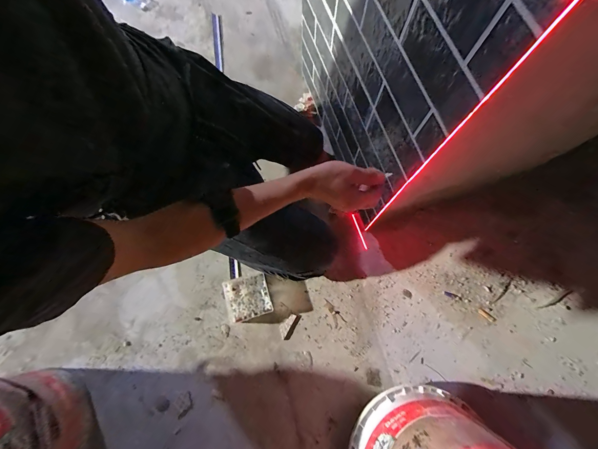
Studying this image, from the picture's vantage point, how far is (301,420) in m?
0.646

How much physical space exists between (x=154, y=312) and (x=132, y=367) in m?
0.130

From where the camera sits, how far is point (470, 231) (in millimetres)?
744

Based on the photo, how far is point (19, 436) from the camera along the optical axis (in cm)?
45.9

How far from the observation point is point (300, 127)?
0.666m

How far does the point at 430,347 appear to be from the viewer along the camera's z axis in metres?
0.674

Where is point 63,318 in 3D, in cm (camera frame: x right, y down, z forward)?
(-60.2, 24.1, 68.5)

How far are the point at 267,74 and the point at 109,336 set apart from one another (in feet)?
3.031

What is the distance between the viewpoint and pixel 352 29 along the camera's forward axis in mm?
446

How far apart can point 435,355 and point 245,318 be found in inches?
19.24

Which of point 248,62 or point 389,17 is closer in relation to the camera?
point 389,17

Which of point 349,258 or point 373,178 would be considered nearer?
point 373,178

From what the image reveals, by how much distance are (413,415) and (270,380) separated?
1.115 ft

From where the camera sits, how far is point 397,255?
2.429ft

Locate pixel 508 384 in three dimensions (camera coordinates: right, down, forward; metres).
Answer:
(0.507, 0.388, 0.649)

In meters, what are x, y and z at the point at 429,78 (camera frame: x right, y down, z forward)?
(0.147, -0.164, 0.302)

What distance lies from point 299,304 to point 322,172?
0.425m

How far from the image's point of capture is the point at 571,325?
0.685 m

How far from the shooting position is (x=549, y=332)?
2.237ft

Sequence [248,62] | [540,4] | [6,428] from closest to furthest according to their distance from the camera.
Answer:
1. [540,4]
2. [6,428]
3. [248,62]

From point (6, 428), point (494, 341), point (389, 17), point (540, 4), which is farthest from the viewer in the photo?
point (494, 341)

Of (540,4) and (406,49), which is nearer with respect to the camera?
(540,4)

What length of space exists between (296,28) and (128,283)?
3.414 feet
